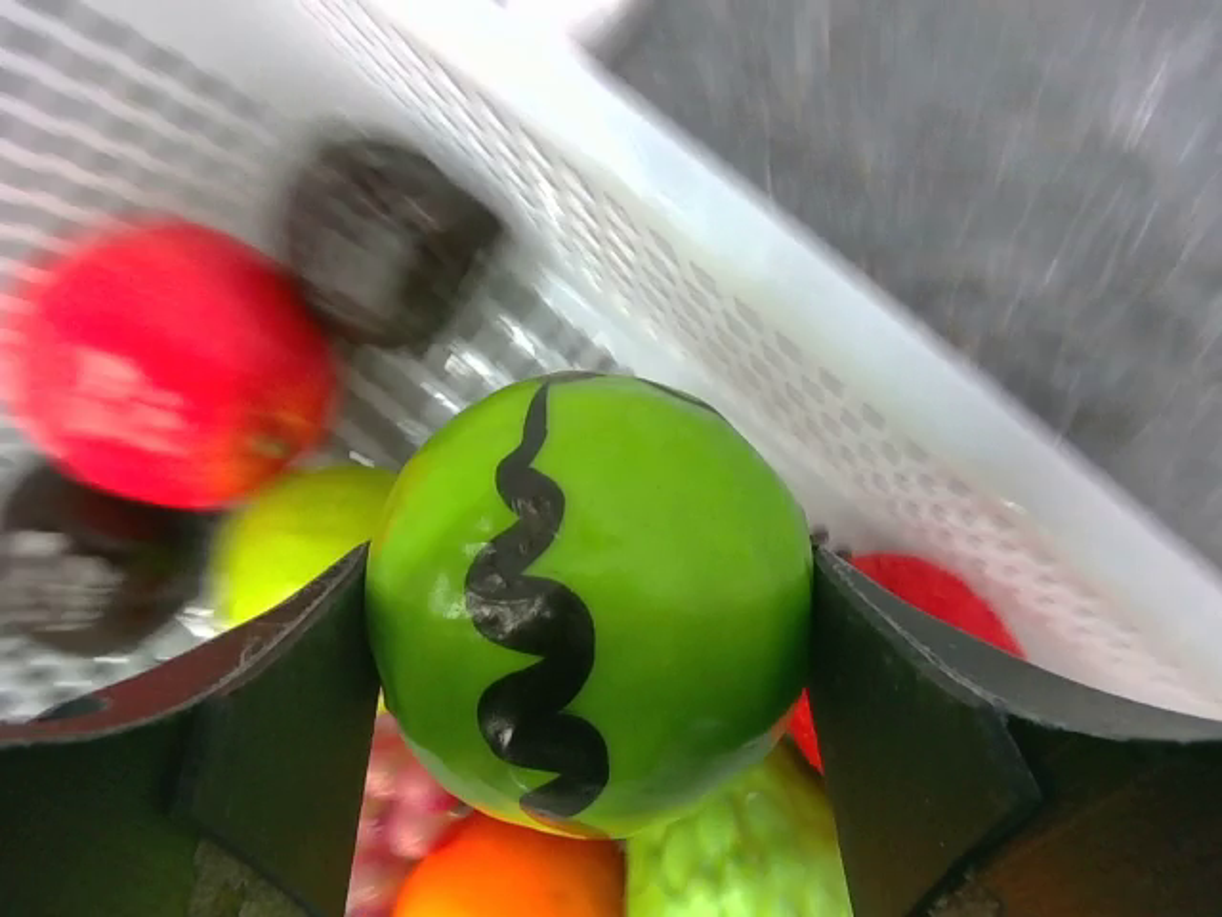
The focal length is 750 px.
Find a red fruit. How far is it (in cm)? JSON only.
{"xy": [172, 371], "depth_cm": 17.9}
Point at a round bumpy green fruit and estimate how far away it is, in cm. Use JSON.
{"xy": [587, 581], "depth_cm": 10.5}
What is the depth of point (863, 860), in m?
0.109
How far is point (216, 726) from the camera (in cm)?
7.6
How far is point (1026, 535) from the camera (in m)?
0.132
